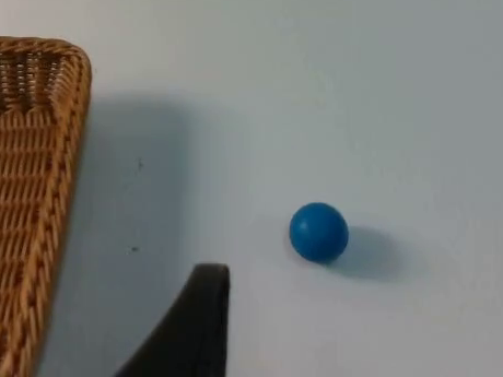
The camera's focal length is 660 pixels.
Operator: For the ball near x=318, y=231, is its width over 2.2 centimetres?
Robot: yes
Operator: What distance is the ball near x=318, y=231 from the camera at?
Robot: 46.4 centimetres
